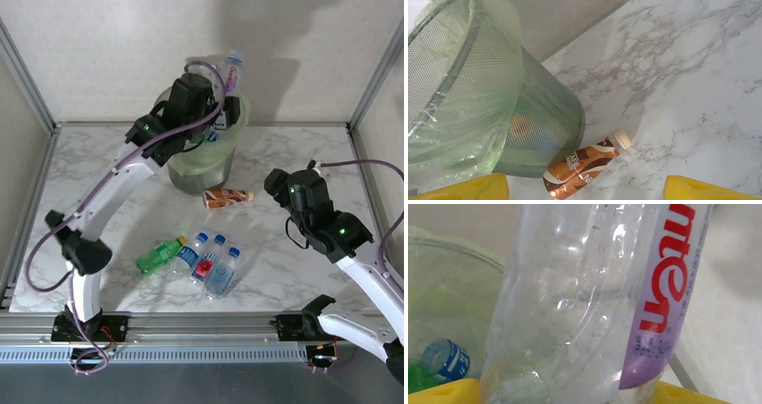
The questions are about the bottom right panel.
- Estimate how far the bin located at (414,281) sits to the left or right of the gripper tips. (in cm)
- left by 17.7 centimeters
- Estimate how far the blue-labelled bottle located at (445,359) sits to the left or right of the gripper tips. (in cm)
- left by 16.6 centimeters
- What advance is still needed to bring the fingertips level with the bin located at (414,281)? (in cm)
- about 21.5 centimeters
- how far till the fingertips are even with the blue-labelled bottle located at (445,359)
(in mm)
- about 218 millimeters
